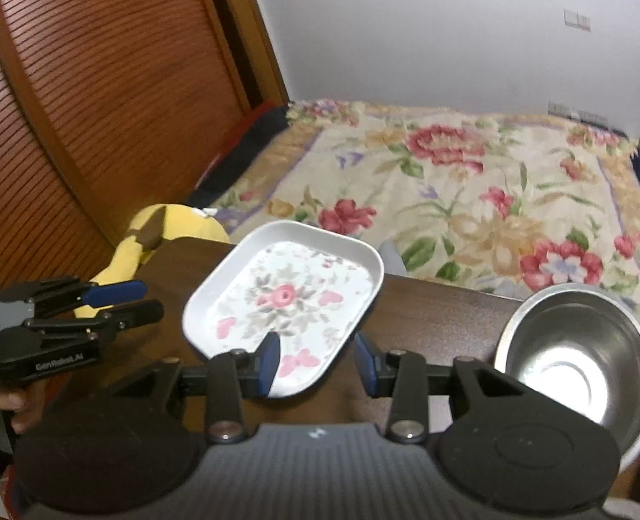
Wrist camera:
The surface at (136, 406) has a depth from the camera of 57 mm.
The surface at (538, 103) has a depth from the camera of 1306 mm.
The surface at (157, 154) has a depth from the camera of 803 mm.
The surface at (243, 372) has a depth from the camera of 89 mm.
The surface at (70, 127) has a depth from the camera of 529 mm.
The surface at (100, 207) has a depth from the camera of 666 mm.
